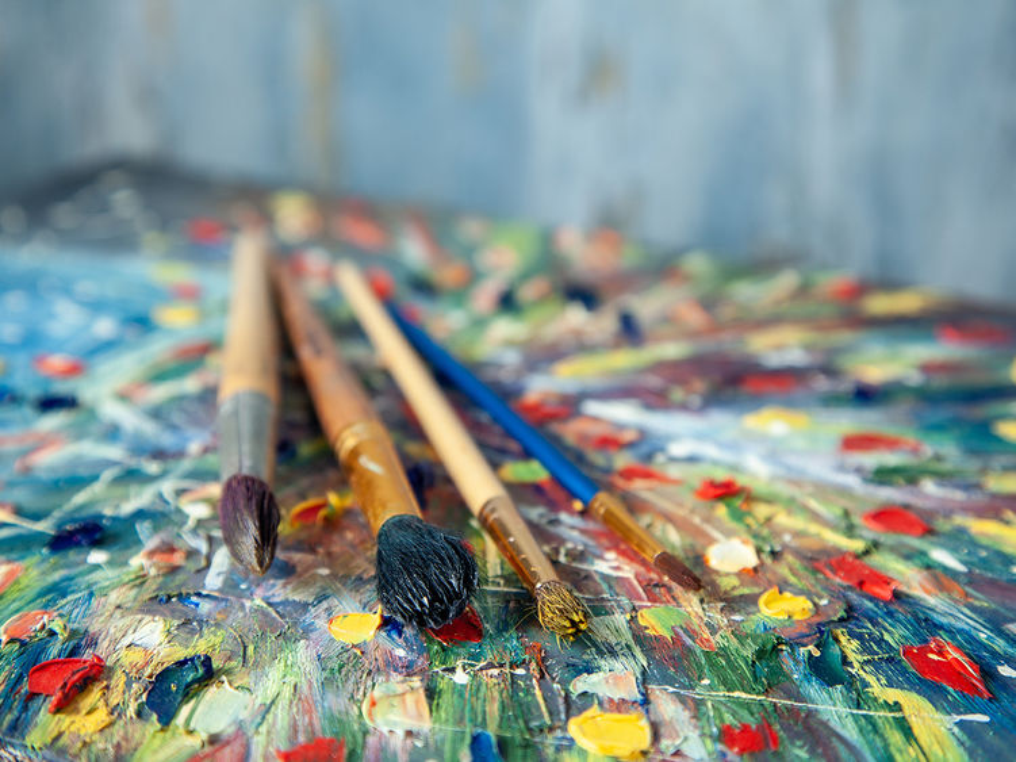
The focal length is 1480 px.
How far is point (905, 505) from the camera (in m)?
0.35
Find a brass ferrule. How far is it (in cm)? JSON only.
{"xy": [375, 473], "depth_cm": 32.5}
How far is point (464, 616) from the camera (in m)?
0.30
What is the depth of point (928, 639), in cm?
29.6
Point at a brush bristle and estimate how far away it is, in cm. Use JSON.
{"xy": [422, 573], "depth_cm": 29.2}
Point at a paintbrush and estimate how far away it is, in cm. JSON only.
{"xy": [463, 459], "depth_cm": 33.6}
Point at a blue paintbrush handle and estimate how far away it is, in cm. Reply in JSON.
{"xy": [499, 409], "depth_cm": 38.0}
